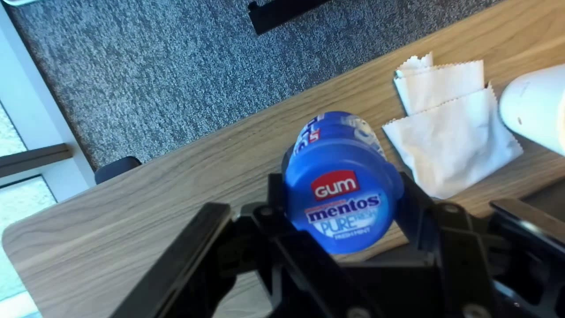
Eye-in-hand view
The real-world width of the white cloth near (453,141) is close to 10 cm.
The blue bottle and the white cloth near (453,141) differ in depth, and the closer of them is the blue bottle.
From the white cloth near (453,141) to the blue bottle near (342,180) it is 23 cm.
